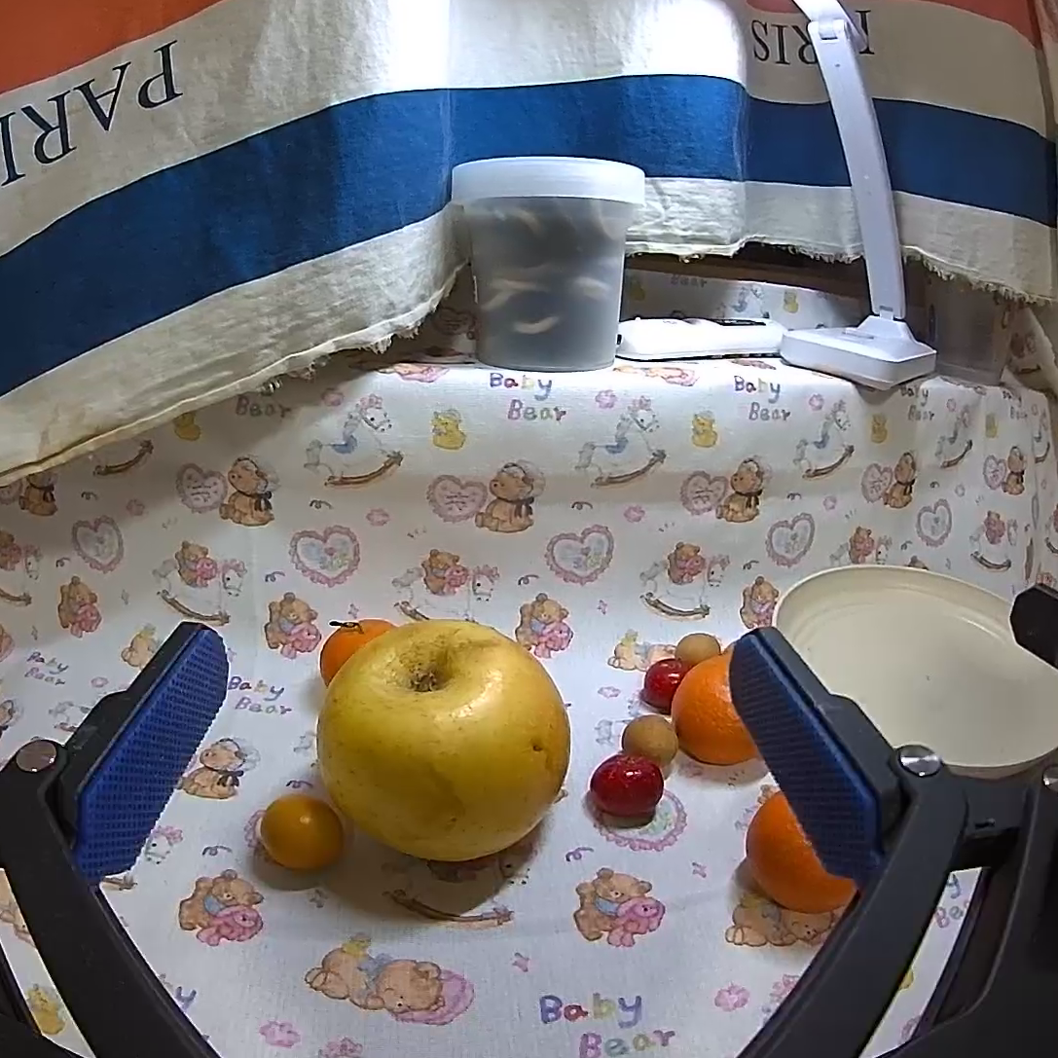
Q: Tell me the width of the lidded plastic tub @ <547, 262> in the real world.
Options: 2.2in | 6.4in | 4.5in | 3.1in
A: 3.1in
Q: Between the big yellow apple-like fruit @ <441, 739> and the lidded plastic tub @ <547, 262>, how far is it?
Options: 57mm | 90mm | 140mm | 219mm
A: 219mm
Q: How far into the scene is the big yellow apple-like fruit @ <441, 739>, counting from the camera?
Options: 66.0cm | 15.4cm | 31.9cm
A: 15.4cm
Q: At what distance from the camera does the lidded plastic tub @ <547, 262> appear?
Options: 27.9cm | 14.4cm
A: 27.9cm
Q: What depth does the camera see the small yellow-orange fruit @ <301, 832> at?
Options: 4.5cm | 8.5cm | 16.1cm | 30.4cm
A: 16.1cm
